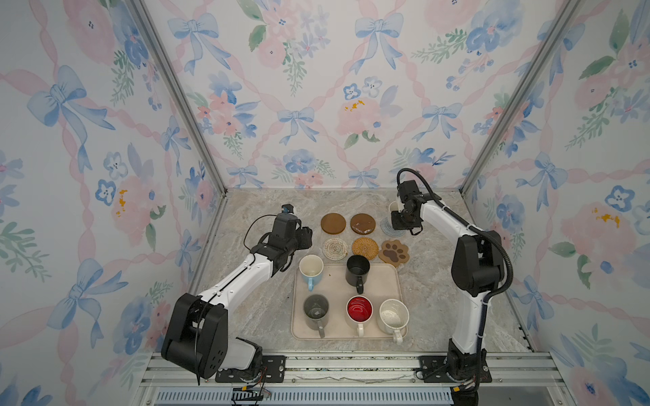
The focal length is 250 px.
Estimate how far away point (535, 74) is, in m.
0.824
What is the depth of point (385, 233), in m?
1.067
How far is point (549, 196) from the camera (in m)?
0.792
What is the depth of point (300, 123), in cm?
100.6
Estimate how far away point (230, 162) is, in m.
1.143
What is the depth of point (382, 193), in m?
1.223
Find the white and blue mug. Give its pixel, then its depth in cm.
(311, 266), 87.9 cm
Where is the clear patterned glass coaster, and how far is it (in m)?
(335, 248), 1.014 m
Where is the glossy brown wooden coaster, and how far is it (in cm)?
(362, 224), 109.6 cm
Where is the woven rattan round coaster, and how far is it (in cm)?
(367, 247), 102.7 cm
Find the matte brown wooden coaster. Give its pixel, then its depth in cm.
(332, 223), 110.3 cm
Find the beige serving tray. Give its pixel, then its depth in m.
(384, 284), 0.924 m
